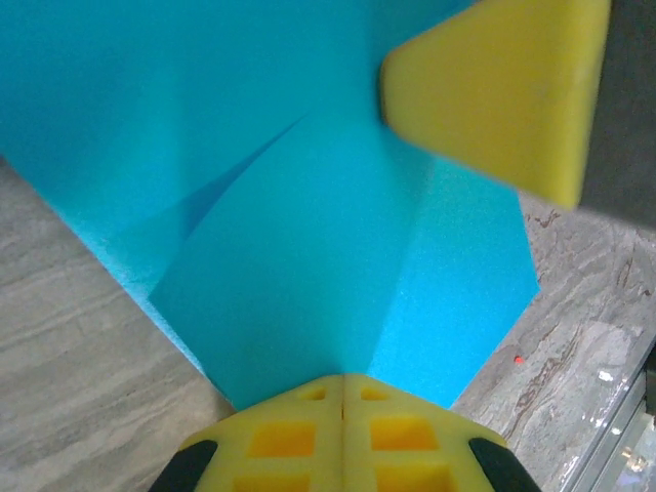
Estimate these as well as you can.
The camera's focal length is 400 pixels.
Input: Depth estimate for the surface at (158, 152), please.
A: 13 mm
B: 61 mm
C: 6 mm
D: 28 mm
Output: B
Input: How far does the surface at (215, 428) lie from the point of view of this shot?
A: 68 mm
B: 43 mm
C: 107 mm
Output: A
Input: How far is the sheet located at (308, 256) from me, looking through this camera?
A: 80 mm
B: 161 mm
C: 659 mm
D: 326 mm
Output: A
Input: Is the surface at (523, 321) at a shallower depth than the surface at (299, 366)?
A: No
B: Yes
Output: A
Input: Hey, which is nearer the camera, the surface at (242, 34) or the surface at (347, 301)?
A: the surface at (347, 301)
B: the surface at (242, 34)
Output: B
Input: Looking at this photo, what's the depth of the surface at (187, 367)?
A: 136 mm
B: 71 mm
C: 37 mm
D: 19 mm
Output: B
